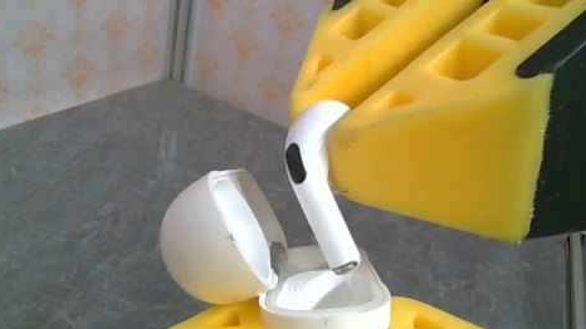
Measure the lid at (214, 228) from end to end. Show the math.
Physical size ≈ 1.9 cm
Edge pixels: (192, 184), (249, 297)
Apparent size = √((249 - 192)² + (297 - 184)²) = 127 px
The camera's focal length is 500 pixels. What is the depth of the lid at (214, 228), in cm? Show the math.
Distance = focal length · physical size / apparent size = 500 · 1.9 / 127 = 7.5 cm
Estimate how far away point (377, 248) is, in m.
0.584
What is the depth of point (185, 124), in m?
0.746
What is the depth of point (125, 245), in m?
0.493
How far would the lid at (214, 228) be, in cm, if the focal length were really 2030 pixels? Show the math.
Distance = focal length · physical size / apparent size = 2030 · 1.9 / 127 = 30.4 cm
